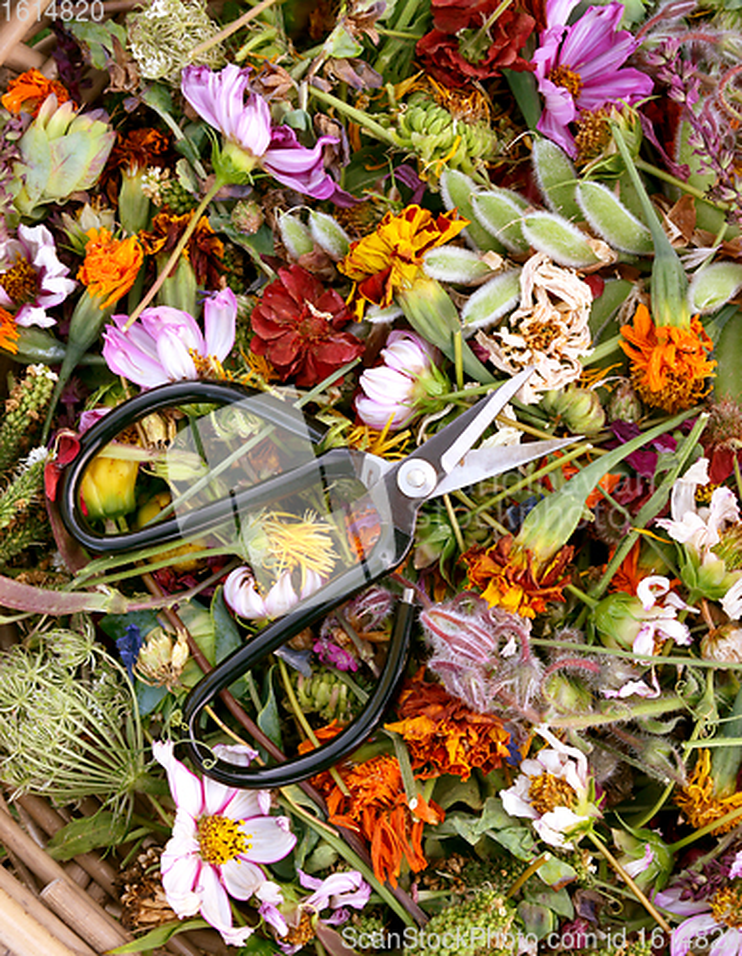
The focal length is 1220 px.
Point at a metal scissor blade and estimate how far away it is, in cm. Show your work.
Pixel: (496, 463)
Opposite edges: (431, 496), (578, 436)
Apparent span = √((578 - 431)² + (496 - 436)²) = 159 px
Real span ≈ 5.2 cm
Depth = focal length · real span / apparent span = 1220 · 5.2 / 159 = 39.9 cm
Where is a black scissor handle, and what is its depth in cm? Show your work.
Pixel: (280, 637)
Opposite edges: (218, 779), (410, 526)
Apparent span = √((410 - 218)² + (779 - 526)²) = 318 px
Real span ≈ 10.4 cm
Depth = focal length · real span / apparent span = 1220 · 10.4 / 318 = 39.9 cm
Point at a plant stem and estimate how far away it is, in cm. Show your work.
Pixel: (176, 253)
Opposite edges: (125, 331), (220, 180)
Apparent span = √((220 - 125)² + (331 - 180)²) = 178 px
Real span ≈ 6.3 cm
Depth = focal length · real span / apparent span = 1220 · 6.3 / 178 = 43.2 cm
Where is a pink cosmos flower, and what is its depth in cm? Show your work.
Pixel: (218, 842)
Opposite edges: (215, 748), (228, 943)
Apparent span = √((228 - 215)² + (943 - 748)²) = 195 px
Real span ≈ 6.8 cm
Depth = focal length · real span / apparent span = 1220 · 6.8 / 195 = 42.5 cm
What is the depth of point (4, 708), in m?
0.42
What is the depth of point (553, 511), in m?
0.39
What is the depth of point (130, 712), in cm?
43.7
